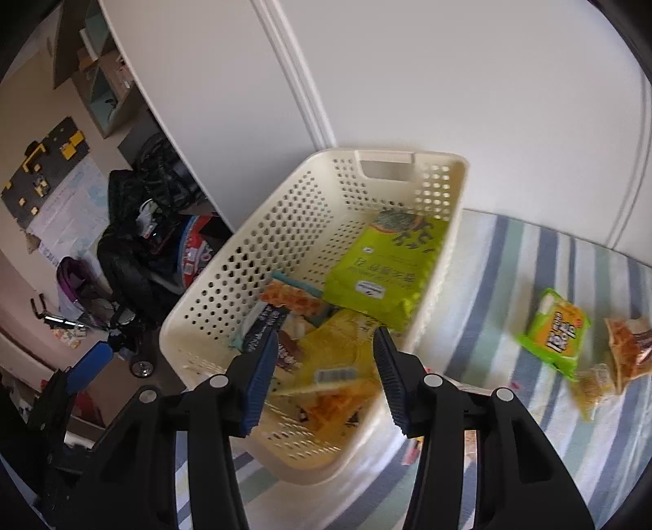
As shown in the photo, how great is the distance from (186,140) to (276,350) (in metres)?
0.564

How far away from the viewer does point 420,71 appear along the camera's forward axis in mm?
181

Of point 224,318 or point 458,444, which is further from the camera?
point 224,318

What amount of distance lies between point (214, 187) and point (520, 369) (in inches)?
26.57

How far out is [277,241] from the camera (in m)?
0.269

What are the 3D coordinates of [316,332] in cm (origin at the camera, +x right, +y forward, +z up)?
(-0.6, 19.7, -5.0)

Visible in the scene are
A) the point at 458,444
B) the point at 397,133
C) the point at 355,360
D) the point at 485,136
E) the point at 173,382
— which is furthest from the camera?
the point at 173,382

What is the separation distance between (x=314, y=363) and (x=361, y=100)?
27.7 cm

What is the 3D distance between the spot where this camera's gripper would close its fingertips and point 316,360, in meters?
0.057

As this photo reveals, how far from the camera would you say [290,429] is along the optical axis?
15.5 centimetres

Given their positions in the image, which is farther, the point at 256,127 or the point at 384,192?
the point at 256,127

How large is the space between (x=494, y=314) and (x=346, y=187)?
227 millimetres

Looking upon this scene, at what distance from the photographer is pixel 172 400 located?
0.222ft

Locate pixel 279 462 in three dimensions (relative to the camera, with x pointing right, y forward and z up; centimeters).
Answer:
(-2.2, 9.5, -9.5)

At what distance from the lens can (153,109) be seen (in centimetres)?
40.1

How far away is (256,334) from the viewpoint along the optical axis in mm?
225

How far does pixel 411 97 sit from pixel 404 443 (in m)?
0.327

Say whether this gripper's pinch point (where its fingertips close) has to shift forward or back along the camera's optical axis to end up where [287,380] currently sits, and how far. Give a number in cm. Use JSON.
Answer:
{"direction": "forward", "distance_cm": 3.9}

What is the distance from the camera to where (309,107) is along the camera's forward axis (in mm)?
280

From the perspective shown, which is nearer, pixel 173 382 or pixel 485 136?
pixel 485 136

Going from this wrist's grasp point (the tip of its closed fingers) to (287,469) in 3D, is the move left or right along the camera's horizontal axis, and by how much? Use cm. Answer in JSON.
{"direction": "left", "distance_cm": 1.9}

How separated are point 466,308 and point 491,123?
19.2 cm

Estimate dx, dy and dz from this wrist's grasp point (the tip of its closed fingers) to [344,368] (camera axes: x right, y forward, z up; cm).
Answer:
(1.3, 3.3, -3.1)

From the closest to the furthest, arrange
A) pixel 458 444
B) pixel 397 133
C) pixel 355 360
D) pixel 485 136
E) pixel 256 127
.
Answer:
1. pixel 458 444
2. pixel 355 360
3. pixel 485 136
4. pixel 397 133
5. pixel 256 127

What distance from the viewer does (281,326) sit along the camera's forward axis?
228mm

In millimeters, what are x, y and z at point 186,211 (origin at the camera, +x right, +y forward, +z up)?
(-524, 832, 219)

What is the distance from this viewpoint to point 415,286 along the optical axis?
19.2 cm
